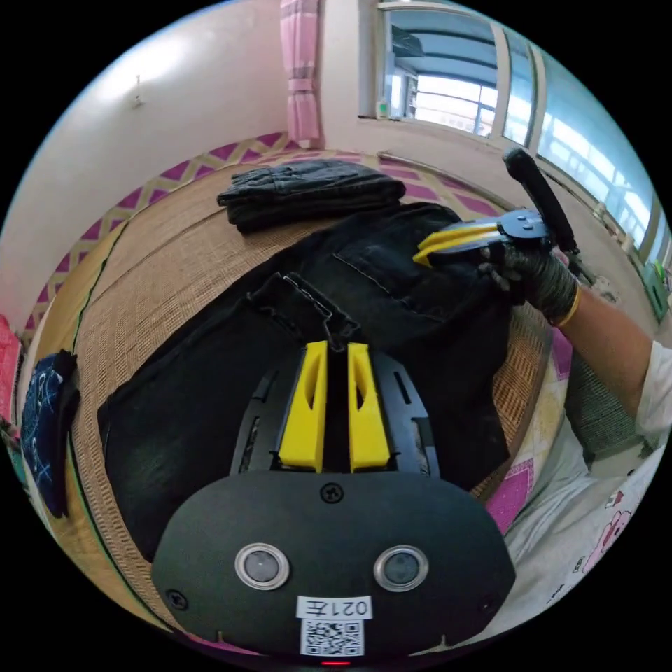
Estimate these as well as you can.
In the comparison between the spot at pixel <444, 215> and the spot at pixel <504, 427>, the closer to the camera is the spot at pixel <504, 427>.
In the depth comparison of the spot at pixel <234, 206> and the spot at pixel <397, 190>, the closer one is the spot at pixel <234, 206>.
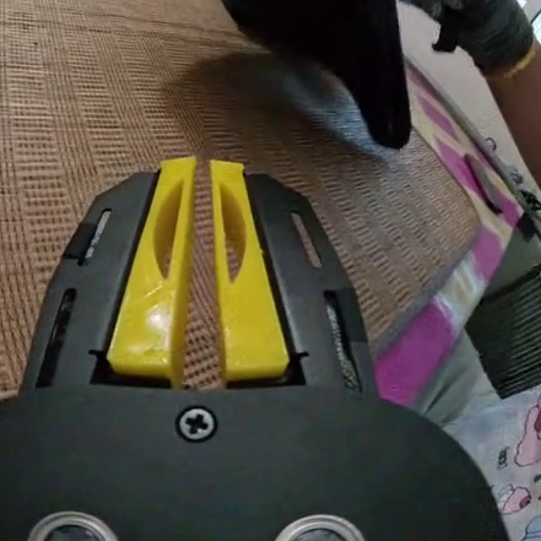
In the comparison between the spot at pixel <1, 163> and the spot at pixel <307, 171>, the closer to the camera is the spot at pixel <1, 163>.
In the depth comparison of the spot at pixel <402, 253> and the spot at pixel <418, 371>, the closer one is the spot at pixel <418, 371>.
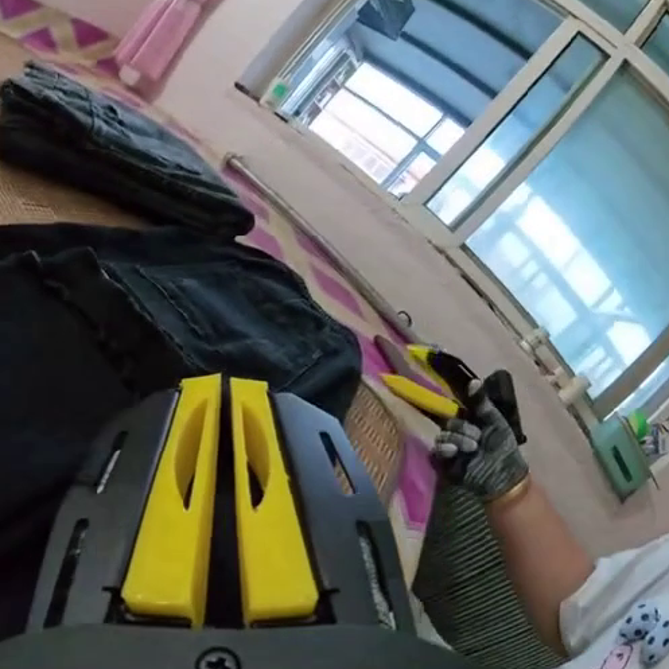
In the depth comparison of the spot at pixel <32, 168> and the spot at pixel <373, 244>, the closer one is the spot at pixel <32, 168>.
